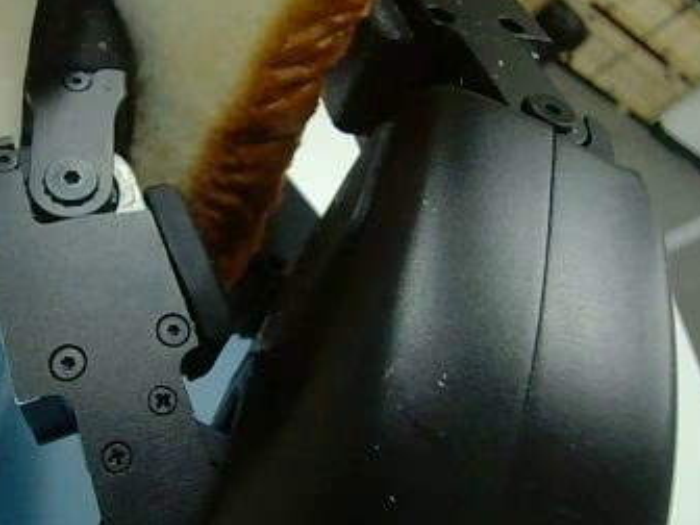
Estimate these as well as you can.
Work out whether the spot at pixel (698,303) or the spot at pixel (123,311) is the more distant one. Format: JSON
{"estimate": "spot at pixel (698,303)"}
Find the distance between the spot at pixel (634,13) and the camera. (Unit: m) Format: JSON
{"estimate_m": 2.85}
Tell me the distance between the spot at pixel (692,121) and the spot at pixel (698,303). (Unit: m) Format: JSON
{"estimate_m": 1.00}
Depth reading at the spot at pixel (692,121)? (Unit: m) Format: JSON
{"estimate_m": 3.31}
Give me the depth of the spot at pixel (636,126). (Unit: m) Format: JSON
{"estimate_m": 3.26}
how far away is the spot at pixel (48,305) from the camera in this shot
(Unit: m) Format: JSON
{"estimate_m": 0.07}
